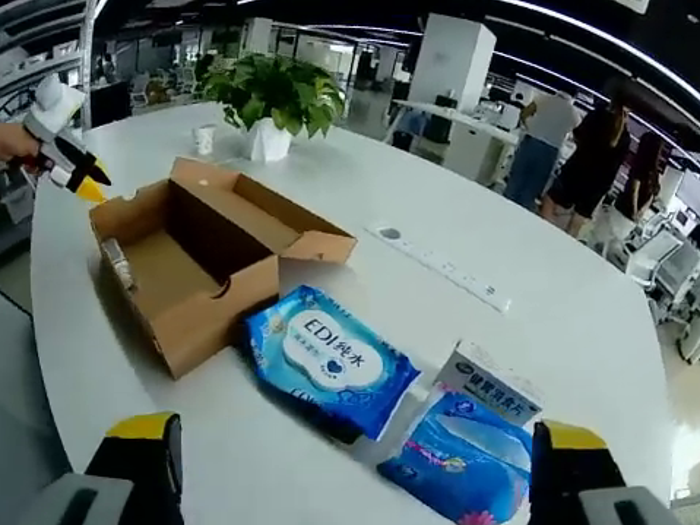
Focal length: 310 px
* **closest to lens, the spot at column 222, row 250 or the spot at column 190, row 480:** The spot at column 190, row 480
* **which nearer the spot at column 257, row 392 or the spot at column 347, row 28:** The spot at column 257, row 392
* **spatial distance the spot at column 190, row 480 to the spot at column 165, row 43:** 699.5 cm
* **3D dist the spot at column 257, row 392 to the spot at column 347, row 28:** 709.2 cm
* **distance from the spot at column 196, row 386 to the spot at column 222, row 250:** 18.4 cm
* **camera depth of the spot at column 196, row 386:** 26.8 cm
